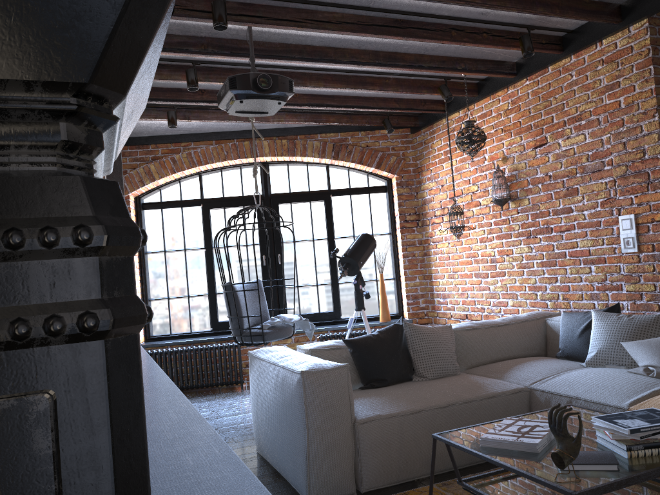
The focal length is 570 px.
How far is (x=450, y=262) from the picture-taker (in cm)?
589

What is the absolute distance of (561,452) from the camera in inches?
69.8

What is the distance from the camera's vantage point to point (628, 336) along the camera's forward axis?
3.35 m

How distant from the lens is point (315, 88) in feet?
15.2

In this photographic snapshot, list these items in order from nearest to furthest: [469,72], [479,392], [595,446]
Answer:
1. [595,446]
2. [479,392]
3. [469,72]

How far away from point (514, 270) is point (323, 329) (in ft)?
7.08

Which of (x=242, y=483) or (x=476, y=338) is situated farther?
(x=476, y=338)

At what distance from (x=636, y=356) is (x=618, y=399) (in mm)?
498

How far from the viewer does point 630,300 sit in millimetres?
3939

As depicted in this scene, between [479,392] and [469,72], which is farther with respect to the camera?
[469,72]

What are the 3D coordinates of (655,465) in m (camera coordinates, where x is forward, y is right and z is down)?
(1.83, 1.05, 0.69)

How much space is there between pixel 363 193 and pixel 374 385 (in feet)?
11.5

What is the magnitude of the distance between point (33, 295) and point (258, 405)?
3280 mm

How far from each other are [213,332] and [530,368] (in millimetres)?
3750

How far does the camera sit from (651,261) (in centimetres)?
377

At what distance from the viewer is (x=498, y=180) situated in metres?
4.94

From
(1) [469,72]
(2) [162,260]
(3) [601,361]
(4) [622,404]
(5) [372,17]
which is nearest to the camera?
(4) [622,404]

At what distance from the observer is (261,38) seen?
3870 millimetres

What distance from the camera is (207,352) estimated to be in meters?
6.11

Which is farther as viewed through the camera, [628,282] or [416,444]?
[628,282]

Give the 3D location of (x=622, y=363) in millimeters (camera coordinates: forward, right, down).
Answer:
(3301, 1688, 647)

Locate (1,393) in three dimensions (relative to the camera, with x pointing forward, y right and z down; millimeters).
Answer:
(207, -119, 51)

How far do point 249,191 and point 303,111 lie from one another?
128 ft
